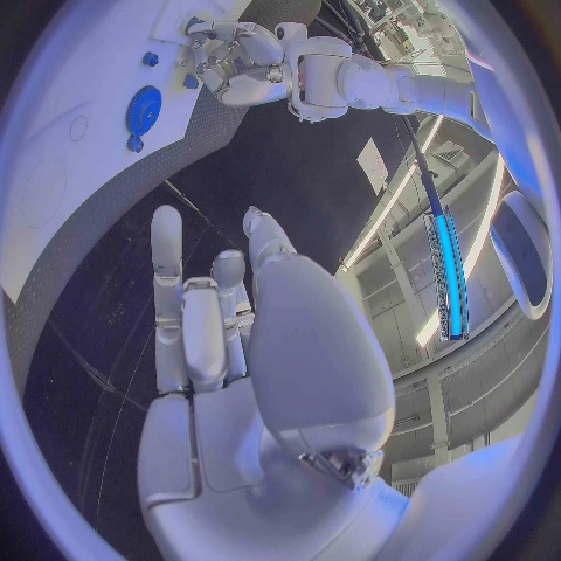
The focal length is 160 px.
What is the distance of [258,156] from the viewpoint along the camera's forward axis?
0.834 m

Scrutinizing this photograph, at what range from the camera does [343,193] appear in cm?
101.5

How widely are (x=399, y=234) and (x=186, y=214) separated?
3236 mm

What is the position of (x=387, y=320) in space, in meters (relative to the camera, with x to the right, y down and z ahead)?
(1.930, 0.568, 2.304)

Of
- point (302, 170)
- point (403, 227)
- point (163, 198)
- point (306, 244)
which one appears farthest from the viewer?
point (403, 227)

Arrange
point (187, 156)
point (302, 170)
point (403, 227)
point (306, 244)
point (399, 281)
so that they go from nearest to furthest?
point (187, 156) < point (302, 170) < point (306, 244) < point (399, 281) < point (403, 227)

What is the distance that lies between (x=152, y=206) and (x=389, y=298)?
3.253 meters

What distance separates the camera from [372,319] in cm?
251.9

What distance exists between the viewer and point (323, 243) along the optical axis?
113.3 centimetres

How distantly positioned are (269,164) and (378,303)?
106.05 inches

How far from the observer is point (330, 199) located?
101.6 centimetres

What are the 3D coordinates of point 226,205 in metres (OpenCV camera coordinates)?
(-0.307, -0.371, 0.909)

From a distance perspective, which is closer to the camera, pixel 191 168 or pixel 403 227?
pixel 191 168

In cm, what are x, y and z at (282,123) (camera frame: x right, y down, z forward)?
(3.8, -75.2, 77.1)

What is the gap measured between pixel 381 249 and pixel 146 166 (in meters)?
3.527

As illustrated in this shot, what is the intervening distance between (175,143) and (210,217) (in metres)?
0.681

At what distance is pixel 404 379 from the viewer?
123.4cm

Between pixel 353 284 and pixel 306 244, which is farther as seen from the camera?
pixel 353 284

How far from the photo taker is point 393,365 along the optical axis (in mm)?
1950

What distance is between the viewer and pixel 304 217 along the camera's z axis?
1.036 meters

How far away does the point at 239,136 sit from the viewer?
761 mm

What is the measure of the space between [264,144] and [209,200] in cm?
43.0
